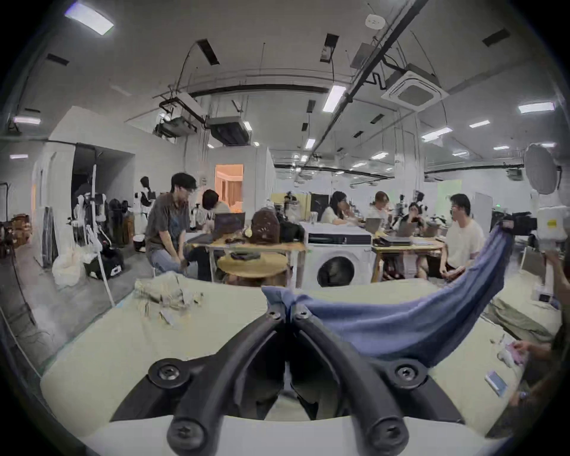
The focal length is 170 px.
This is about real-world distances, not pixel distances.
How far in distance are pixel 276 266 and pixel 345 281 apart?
0.680 m

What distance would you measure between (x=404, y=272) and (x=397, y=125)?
6.185m

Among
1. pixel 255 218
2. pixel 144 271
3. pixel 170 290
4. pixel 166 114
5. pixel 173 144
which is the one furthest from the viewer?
pixel 173 144

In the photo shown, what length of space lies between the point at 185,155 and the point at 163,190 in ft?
5.084

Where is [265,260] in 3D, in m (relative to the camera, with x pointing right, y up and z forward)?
(-0.209, -0.343, 1.785)

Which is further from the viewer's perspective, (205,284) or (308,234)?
(308,234)

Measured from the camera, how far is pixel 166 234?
122.1cm

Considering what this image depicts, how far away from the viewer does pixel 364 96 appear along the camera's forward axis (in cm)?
443.3

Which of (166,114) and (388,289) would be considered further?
(166,114)

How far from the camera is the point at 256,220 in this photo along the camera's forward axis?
128.8 centimetres

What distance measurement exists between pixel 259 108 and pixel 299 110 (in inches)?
68.32

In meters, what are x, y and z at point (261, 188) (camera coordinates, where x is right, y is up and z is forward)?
(-0.845, 1.437, 5.985)

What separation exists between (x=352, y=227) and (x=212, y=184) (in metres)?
5.574

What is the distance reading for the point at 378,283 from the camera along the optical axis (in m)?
1.005

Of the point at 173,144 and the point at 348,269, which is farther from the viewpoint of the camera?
the point at 173,144

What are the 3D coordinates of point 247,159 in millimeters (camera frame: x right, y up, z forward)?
(-1384, 2516, 5717)

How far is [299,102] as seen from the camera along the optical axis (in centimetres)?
543.3

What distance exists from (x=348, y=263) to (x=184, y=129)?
5.810 m

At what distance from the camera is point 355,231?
137.8 centimetres

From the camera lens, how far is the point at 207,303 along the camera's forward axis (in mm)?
729

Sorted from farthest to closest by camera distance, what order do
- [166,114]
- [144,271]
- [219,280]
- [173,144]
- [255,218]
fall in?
[173,144]
[166,114]
[144,271]
[219,280]
[255,218]

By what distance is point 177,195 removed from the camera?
4.098ft

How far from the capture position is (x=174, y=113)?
11.726 feet
